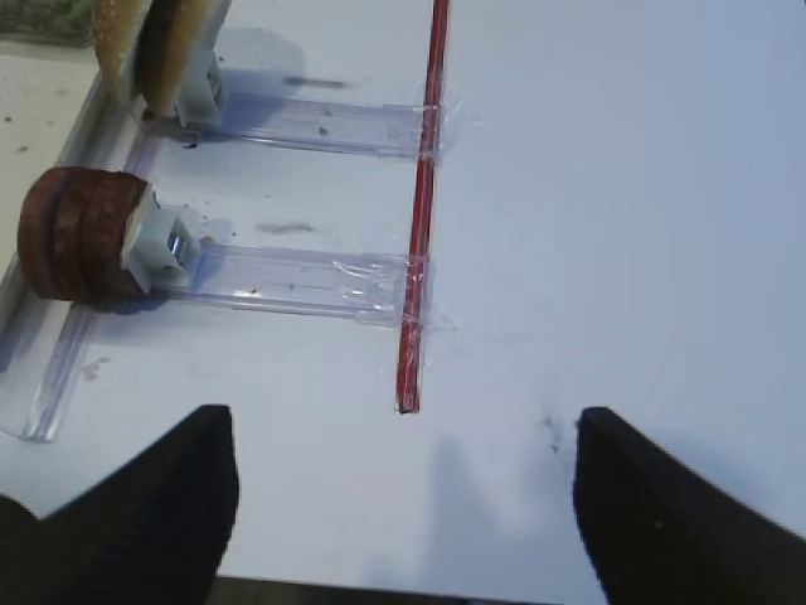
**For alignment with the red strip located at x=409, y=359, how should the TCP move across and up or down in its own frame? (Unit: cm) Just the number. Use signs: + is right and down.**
[0.3, 7.4]

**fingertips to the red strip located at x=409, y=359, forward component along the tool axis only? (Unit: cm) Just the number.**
17.2

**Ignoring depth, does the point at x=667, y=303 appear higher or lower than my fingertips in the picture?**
Higher

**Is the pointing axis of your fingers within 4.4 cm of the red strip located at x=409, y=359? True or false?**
False

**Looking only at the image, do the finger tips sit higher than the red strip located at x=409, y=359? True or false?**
False

